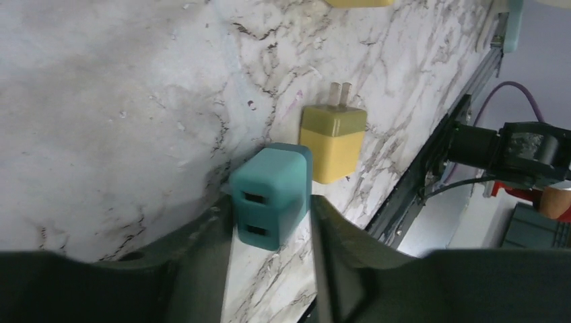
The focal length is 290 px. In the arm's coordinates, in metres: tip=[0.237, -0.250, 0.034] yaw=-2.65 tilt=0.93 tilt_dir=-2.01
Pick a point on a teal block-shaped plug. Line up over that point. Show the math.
Teal block-shaped plug: at (270, 182)
Where the gripper would land: (274, 201)
Offset right in the picture ≈ -0.012 m
Offset up in the picture ≈ 0.019 m
Picture right, in the arm's axes = (cos(yaw), sin(yaw)) = (cos(-2.65), sin(-2.65)) = (-0.882, -0.472)
Picture up, in the arm's axes = (-sin(yaw), cos(yaw)) = (0.472, -0.882)
Move = offset right * picture right + offset up * picture up = -0.012 * (-0.882, -0.472) + 0.019 * (0.472, -0.882) = (0.020, -0.011) m
Target = tip + move = (0.237, -0.250) + (0.020, -0.011) = (0.257, -0.261) m
Length of the move = sqrt(0.020^2 + (-0.011)^2) = 0.023 m
Lined up before moving (within 0.02 m)? 0.023 >= 0.02, so no
